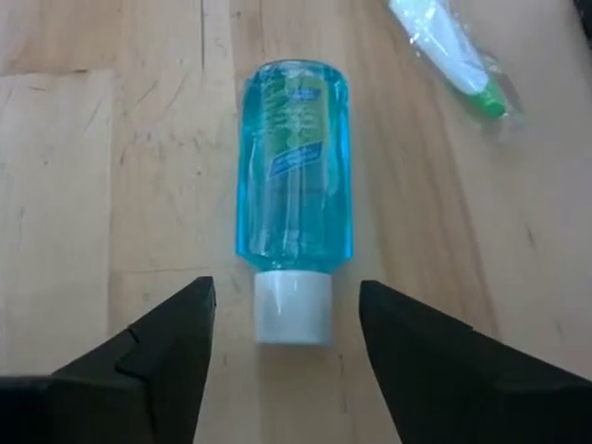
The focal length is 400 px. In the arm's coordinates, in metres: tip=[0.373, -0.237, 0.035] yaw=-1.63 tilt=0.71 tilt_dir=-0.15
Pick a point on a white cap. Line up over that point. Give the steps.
White cap: at (292, 305)
Going straight down, the gripper lands at: (285, 298)
Offset right in the image: about 0.002 m
Offset up in the image: about -0.002 m
Image right, in the arm's axes = (cos(yaw), sin(yaw)) = (cos(-1.63), sin(-1.63)) = (-0.059, -0.998)
Image up, in the arm's axes = (-sin(yaw), cos(yaw)) = (0.998, -0.059)
Move = offset right * image right + offset up * image up = 0.002 * (-0.059, -0.998) + (-0.002) * (0.998, -0.059) = (-0.002, -0.002) m
Goal = tip + move = (0.373, -0.237) + (-0.002, -0.002) = (0.371, -0.239) m
Length of the move = sqrt((-0.002)^2 + (-0.002)^2) = 0.003 m
Lined up before the move (within 0.02 m)? 0.003 < 0.02, so yes
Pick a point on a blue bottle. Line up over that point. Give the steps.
Blue bottle: at (292, 173)
Going straight down, the gripper lands at: (285, 298)
Offset right in the image: about 0.003 m
Offset up in the image: about 0.036 m
Image right, in the arm's axes = (cos(yaw), sin(yaw)) = (cos(-1.63), sin(-1.63)) = (-0.059, -0.998)
Image up, in the arm's axes = (-sin(yaw), cos(yaw)) = (0.998, -0.059)
Move = offset right * image right + offset up * image up = 0.003 * (-0.059, -0.998) + 0.036 * (0.998, -0.059) = (0.036, -0.005) m
Goal = tip + move = (0.373, -0.237) + (0.036, -0.005) = (0.409, -0.242) m
Length of the move = sqrt(0.036^2 + (-0.005)^2) = 0.036 m
Lined up before the move (within 0.02 m)? 0.036 >= 0.02, so no
